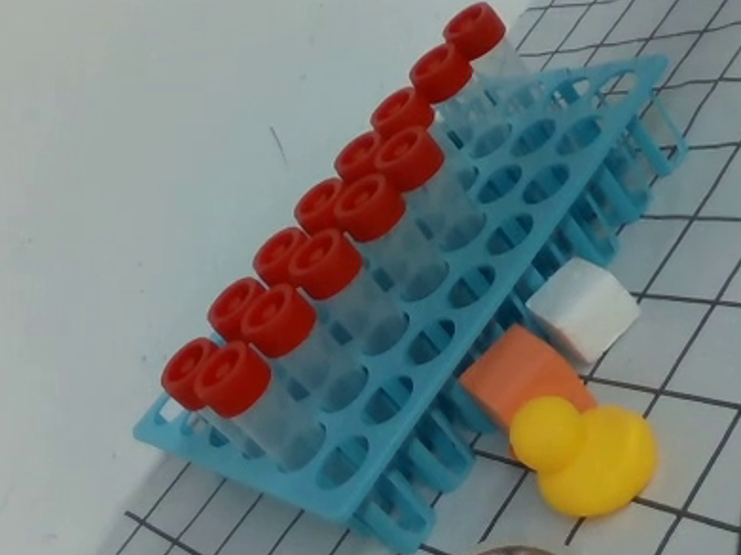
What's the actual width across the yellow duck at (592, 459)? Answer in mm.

51

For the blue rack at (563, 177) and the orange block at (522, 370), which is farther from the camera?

blue rack

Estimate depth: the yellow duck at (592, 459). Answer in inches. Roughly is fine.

17

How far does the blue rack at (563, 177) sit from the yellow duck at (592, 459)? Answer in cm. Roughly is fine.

16

